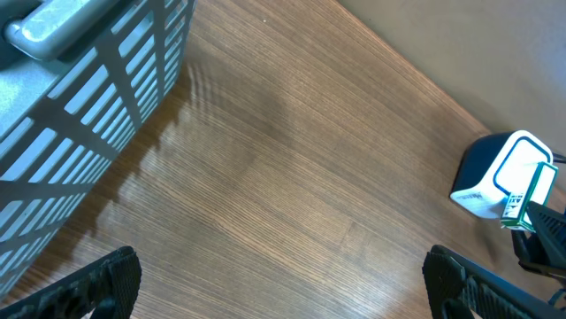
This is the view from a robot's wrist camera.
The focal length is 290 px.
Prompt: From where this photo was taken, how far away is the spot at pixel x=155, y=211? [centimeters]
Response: The camera is 32.6 centimeters from the spot at pixel x=155, y=211.

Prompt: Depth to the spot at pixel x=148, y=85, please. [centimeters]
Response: Roughly 22.3 centimeters from the viewpoint.

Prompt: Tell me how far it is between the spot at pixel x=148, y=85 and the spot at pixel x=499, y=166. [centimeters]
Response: Around 46.2 centimeters, point to point.

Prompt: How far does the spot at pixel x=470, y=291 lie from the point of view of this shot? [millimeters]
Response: Maybe 73 millimeters.

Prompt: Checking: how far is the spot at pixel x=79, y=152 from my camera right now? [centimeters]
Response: About 17.4 centimeters from the camera.

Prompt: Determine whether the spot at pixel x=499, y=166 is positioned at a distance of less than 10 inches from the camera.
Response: No

